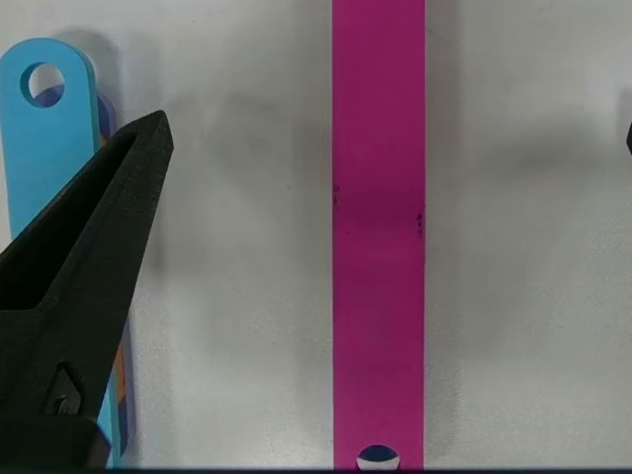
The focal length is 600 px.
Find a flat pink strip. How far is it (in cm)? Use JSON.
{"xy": [376, 185], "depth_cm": 12.4}
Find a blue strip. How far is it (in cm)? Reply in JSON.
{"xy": [44, 128], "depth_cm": 12.5}
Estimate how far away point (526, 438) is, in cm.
13.5
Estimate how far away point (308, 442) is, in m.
0.137
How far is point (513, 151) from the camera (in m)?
0.134
